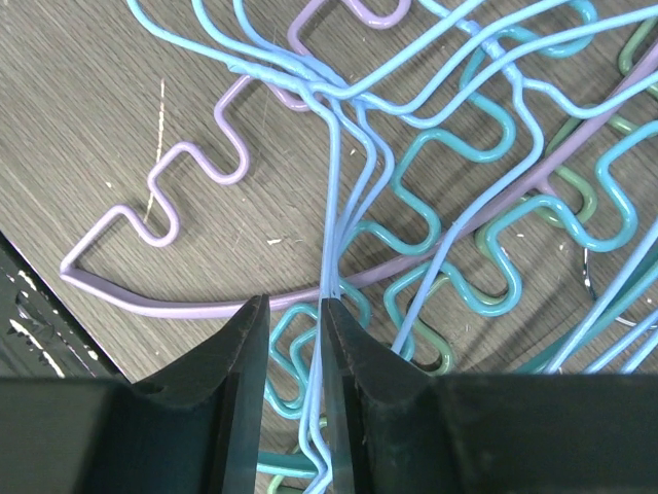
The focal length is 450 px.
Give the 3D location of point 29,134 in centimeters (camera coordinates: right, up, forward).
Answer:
(-16.1, 6.1, 22.8)

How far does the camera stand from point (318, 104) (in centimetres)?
18.6

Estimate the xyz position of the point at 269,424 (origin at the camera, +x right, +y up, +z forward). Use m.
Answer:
(-0.032, -0.094, 0.232)

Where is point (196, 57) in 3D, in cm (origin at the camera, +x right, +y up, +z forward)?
(-6.5, 9.3, 21.5)

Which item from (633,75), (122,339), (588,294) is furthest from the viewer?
(122,339)

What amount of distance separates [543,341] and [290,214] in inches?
5.26

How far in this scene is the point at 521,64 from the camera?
7.89 inches

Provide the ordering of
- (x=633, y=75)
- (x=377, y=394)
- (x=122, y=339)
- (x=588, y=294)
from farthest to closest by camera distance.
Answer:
(x=122, y=339) → (x=588, y=294) → (x=633, y=75) → (x=377, y=394)

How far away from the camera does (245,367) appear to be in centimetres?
9.0

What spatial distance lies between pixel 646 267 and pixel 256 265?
0.171 meters

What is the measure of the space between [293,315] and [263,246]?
0.037 metres

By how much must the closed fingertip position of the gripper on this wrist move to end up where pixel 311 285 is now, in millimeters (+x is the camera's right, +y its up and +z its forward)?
(3, 1, 73)

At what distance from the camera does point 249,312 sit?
0.398 ft

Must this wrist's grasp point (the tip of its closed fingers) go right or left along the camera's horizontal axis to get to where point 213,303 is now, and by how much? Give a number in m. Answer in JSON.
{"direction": "left", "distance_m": 0.047}

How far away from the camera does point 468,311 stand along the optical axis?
215 mm

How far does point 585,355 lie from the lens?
8.31 inches

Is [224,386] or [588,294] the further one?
[588,294]

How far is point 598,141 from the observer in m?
0.201

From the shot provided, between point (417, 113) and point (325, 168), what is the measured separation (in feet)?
0.161

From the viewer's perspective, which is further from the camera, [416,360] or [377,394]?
[416,360]

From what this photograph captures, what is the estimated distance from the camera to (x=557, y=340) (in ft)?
0.670

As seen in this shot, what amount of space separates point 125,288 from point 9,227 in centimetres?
7.6

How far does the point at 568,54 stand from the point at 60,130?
0.803 ft

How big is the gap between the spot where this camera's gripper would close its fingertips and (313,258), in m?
0.073

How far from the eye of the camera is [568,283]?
209 mm

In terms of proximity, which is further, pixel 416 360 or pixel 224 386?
pixel 416 360

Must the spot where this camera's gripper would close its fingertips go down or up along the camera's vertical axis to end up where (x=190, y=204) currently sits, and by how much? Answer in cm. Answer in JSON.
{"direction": "up", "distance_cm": 4.2}
